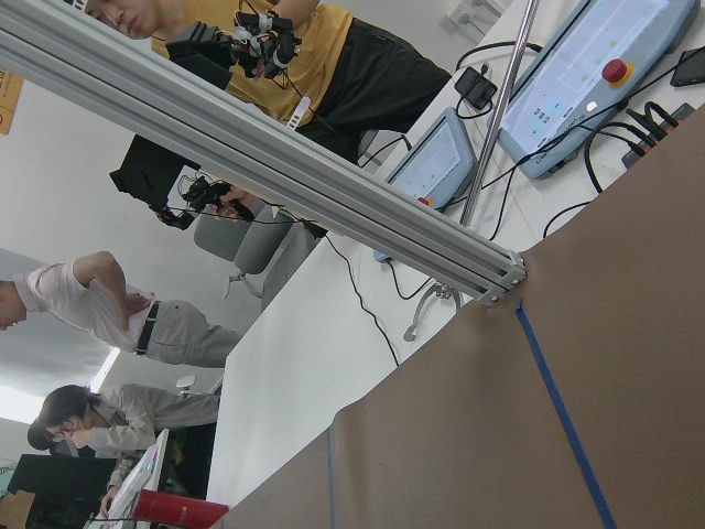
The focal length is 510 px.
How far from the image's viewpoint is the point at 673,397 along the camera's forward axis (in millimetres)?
400

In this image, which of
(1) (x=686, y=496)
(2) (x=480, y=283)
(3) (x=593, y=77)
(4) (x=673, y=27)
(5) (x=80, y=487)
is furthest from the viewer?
(5) (x=80, y=487)

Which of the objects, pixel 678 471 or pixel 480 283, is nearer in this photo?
pixel 678 471

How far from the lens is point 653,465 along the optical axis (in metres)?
0.394

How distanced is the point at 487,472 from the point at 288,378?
815 millimetres

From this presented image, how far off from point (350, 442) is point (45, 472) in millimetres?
1581

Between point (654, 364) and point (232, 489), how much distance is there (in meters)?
1.150

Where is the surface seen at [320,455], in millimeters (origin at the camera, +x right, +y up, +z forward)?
(-54, -307, 811)

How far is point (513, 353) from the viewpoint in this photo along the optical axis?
554 mm

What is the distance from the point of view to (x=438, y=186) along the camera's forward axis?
3.156 ft

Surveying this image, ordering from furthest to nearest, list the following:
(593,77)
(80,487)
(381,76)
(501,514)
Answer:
(80,487) > (381,76) > (593,77) > (501,514)

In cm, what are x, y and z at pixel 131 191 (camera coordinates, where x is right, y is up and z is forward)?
(-52.2, 16.8, 119.8)

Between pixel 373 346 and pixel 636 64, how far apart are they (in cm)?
63.4

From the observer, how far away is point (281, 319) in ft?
4.851

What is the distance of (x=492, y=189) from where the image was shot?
0.864 m

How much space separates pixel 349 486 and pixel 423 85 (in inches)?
44.74

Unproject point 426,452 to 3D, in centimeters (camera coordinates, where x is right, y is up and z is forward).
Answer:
(8.8, -22.7, 61.1)

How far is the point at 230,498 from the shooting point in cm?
128.6

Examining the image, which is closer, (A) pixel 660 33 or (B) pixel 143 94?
(B) pixel 143 94

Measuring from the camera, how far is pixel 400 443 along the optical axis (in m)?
0.658

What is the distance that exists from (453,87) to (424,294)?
502 millimetres

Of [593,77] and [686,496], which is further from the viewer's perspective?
[593,77]

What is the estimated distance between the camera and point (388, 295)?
3.364 ft
